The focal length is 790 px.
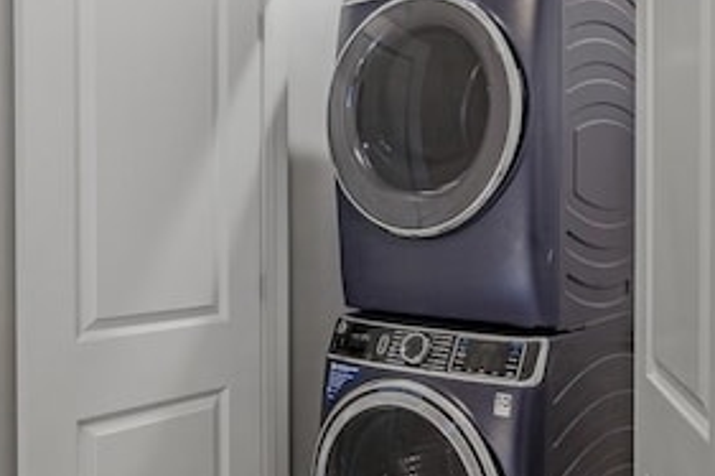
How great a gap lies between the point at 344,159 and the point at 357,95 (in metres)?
0.17

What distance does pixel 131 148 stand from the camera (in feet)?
6.35

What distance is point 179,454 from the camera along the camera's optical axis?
6.69 ft

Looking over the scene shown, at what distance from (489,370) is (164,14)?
113cm

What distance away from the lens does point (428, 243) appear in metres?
1.97

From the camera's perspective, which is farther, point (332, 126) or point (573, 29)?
point (332, 126)

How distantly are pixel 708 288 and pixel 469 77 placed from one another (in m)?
1.12

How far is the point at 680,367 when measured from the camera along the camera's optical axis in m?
1.09

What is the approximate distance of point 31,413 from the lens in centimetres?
179

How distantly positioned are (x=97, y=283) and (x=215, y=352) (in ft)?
1.14

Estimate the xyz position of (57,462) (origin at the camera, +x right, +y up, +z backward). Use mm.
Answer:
(-605, -467, -1830)

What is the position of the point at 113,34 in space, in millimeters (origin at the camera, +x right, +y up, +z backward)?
(-521, 453, -1893)

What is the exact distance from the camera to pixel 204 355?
6.79 ft

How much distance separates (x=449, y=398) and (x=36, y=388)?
33.8 inches

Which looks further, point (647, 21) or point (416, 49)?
point (416, 49)

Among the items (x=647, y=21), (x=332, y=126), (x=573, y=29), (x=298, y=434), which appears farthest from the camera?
(x=298, y=434)

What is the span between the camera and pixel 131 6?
6.28 ft

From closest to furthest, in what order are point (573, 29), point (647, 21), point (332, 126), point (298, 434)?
point (647, 21)
point (573, 29)
point (332, 126)
point (298, 434)

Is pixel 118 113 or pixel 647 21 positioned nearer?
pixel 647 21

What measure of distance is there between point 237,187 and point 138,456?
0.68 meters

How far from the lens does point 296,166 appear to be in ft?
8.49

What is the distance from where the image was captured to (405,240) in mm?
2015

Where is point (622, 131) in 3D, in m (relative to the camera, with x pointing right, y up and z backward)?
(0.71, 0.29, -2.03)
